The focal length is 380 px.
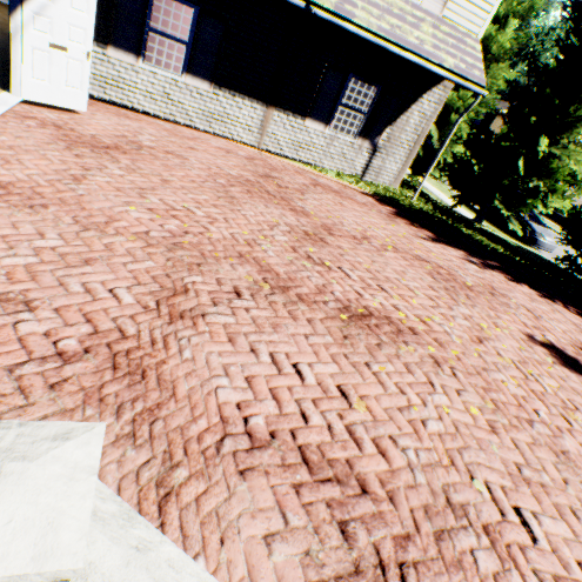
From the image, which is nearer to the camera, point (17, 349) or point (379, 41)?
point (17, 349)

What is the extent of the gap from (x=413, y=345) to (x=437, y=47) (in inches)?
324

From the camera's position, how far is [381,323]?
4.76 meters

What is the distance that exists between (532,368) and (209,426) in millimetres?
4598

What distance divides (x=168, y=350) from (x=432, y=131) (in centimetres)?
1934

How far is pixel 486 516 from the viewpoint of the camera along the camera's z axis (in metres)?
2.99

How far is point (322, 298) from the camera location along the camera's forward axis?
15.9 feet

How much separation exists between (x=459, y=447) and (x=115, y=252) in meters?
4.02

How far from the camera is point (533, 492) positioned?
11.1 feet

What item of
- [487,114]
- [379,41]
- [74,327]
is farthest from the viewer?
[487,114]

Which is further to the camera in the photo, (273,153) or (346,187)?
(273,153)

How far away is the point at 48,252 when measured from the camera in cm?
382

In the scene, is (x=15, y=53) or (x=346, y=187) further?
(x=346, y=187)

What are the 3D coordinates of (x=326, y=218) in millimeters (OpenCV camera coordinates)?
(696, -1468, 7482)

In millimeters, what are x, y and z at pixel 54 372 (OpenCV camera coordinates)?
(-1754, 597, 2758)

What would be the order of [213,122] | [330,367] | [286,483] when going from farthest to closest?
1. [213,122]
2. [330,367]
3. [286,483]

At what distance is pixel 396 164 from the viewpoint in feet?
38.4

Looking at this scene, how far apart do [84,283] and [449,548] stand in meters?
3.71

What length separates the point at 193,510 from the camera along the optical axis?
228cm

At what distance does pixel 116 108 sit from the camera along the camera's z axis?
8.87 meters

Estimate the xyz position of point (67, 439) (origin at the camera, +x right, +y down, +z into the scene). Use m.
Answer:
(-0.75, 0.50, 1.26)

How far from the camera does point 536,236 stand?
63.5 feet

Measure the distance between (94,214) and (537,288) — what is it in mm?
8847
